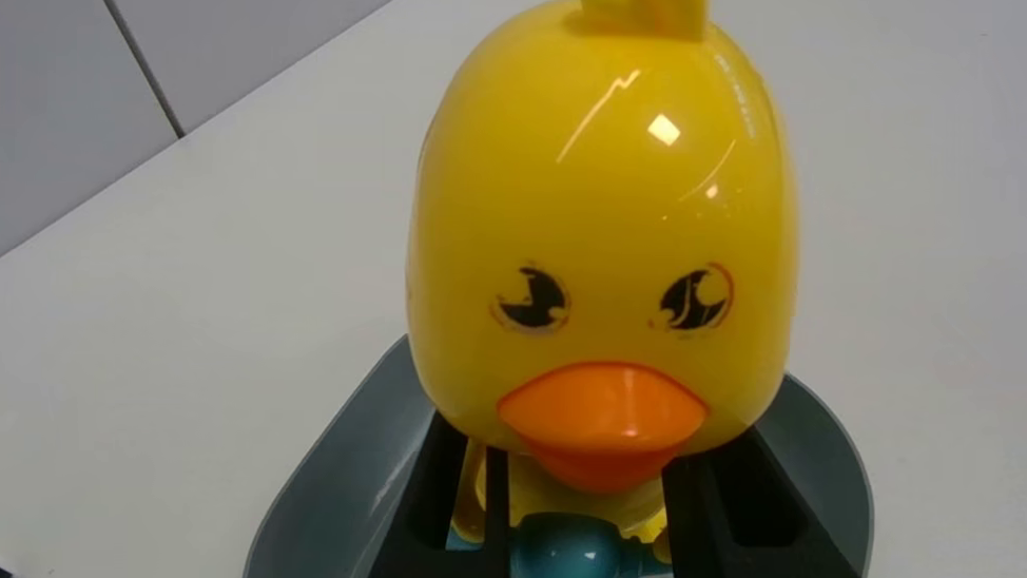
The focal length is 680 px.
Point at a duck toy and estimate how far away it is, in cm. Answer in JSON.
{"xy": [598, 265], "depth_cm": 7.6}
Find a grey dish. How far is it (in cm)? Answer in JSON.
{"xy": [310, 570], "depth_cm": 17.5}
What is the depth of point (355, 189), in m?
0.29
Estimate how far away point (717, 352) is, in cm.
8.2
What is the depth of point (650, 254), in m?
0.07
